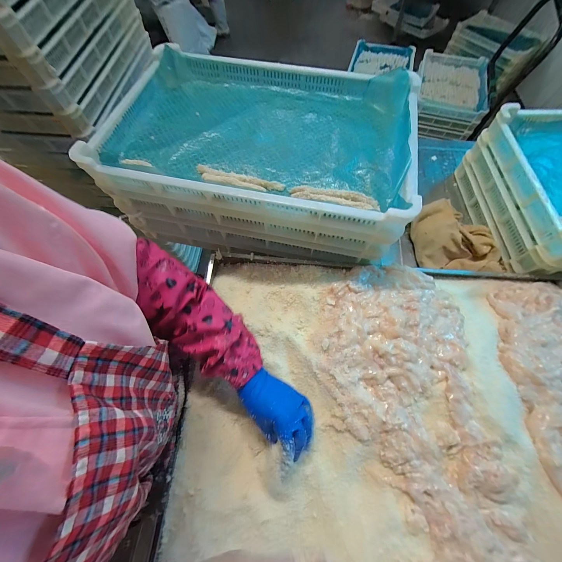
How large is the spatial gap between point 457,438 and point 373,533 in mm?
169

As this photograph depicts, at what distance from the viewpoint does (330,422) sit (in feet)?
1.260

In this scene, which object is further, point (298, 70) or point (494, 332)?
point (298, 70)

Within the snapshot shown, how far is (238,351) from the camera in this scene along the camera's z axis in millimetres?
343

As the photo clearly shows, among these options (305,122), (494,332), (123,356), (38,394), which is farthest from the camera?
(305,122)

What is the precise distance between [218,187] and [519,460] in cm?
59.0

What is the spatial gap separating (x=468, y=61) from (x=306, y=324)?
2242 millimetres

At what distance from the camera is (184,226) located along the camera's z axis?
0.538m

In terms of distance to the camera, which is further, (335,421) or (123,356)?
(335,421)

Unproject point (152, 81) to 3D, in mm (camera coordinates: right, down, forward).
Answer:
(-303, -469, 569)

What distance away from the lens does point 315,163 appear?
0.472 meters

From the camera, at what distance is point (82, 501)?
158 mm

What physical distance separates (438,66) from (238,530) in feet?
8.183

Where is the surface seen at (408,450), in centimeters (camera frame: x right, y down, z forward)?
(18.0, 24.0, 34.1)

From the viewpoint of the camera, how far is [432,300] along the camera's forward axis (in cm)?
44.4

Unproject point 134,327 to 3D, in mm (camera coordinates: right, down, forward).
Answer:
(-144, 46, 238)

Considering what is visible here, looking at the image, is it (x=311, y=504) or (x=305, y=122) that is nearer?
(x=311, y=504)

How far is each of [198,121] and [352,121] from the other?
0.346 metres

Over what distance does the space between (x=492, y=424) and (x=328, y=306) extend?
283 mm

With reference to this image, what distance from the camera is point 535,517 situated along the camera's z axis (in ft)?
1.038

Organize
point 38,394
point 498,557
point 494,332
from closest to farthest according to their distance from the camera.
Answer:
1. point 38,394
2. point 498,557
3. point 494,332

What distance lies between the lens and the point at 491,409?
0.342 m

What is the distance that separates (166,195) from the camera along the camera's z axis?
0.446 m
